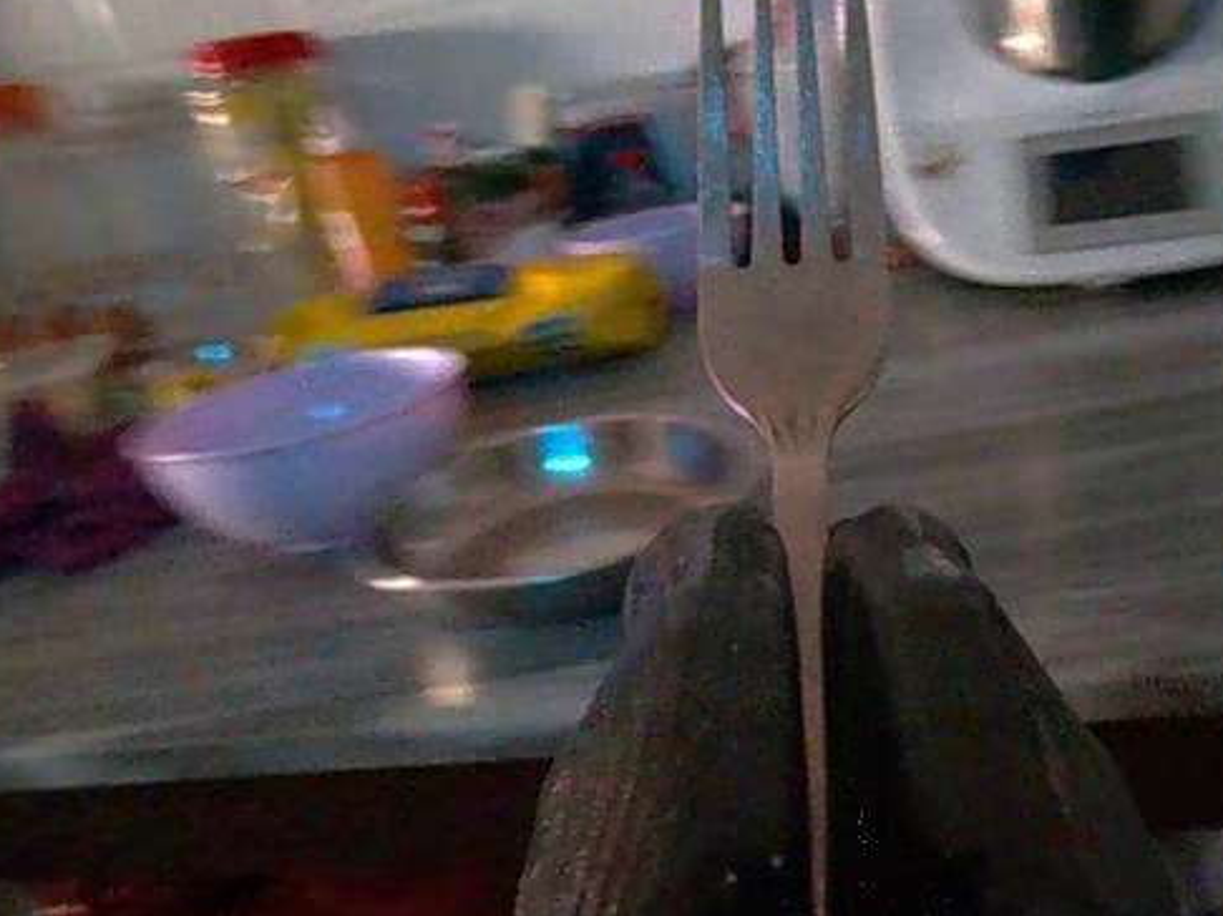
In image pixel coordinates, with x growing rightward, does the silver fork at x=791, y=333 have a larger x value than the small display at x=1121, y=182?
No
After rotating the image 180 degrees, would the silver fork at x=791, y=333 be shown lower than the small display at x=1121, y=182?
No
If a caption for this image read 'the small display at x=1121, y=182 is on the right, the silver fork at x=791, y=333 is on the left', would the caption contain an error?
No
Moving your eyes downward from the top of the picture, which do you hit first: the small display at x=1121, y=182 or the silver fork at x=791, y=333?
The small display
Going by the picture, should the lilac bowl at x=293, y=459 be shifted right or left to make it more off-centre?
Left
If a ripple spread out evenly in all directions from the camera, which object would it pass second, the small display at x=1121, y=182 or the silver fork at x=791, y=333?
The small display
